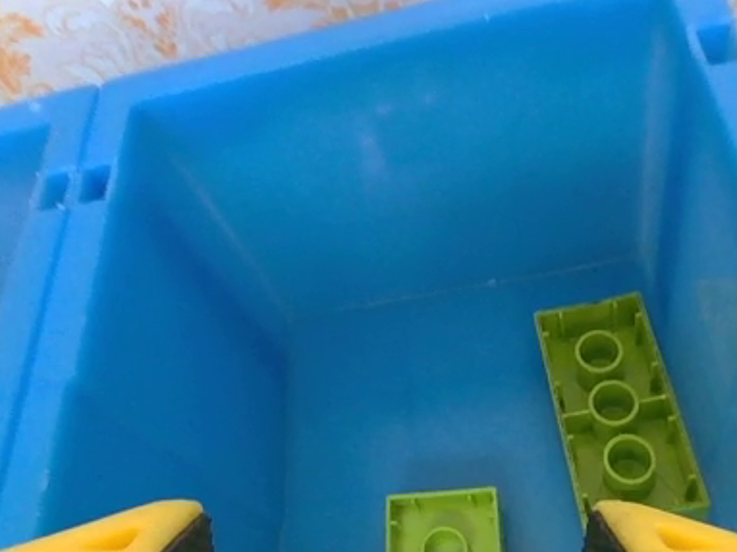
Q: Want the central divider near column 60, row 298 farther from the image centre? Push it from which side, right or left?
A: right
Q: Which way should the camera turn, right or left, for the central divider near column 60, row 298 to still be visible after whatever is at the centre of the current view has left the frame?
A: left
